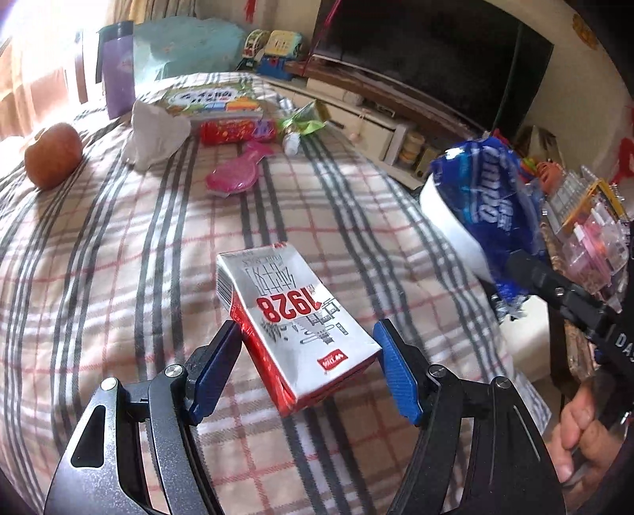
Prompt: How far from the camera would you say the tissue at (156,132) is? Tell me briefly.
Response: 192 millimetres.

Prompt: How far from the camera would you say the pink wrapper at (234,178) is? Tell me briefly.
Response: 201 millimetres.

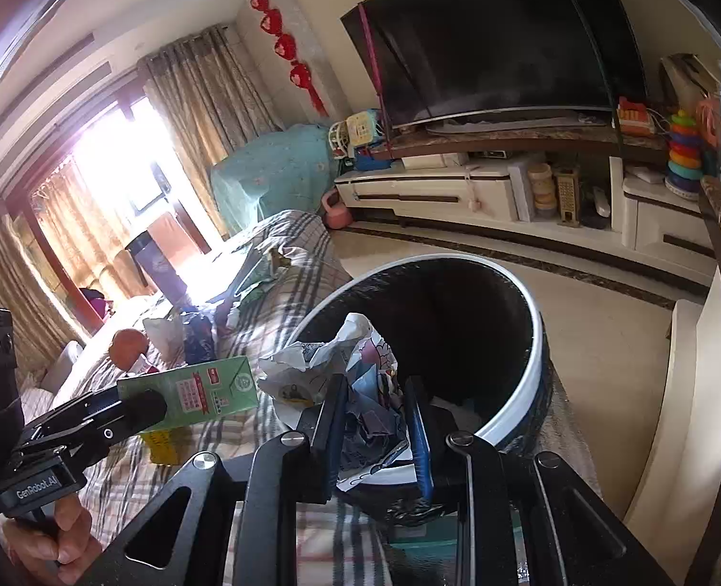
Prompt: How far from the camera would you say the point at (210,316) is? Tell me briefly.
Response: 356 millimetres.

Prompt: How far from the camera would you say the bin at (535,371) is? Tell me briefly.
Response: 132 millimetres.

